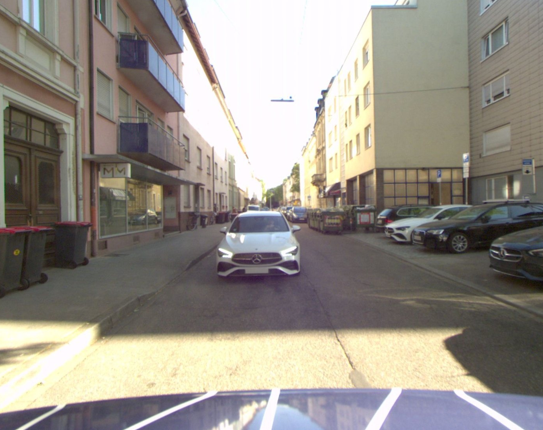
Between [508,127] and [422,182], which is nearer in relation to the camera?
[508,127]

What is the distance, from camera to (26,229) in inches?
300

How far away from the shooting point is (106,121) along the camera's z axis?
10746mm

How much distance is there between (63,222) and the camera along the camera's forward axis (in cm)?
880

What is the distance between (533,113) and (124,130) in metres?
18.0

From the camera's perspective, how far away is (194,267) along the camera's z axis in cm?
993

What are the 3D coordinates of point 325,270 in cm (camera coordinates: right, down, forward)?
(142, 143, 926)

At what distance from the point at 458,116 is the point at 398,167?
4.89 m

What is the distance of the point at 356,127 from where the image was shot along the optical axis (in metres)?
26.8

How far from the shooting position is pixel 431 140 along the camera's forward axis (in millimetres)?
21990

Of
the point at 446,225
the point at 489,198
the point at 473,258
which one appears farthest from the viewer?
the point at 489,198

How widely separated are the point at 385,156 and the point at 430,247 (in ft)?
40.8

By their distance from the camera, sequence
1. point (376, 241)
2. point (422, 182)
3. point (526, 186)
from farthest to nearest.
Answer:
point (422, 182), point (526, 186), point (376, 241)

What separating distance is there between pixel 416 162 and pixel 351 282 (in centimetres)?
1669

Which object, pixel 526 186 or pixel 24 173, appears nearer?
pixel 24 173

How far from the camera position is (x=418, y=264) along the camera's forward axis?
979 cm

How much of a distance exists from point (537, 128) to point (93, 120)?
18.5 meters

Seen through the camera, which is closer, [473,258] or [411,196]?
[473,258]

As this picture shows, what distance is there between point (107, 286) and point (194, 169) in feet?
53.9

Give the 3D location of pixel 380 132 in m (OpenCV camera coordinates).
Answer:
(6.79, -5.10, 21.98)

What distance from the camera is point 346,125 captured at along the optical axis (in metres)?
30.0

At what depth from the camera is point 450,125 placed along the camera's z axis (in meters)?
21.9

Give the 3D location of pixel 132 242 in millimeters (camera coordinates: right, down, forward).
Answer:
(-4916, 962, 12736)
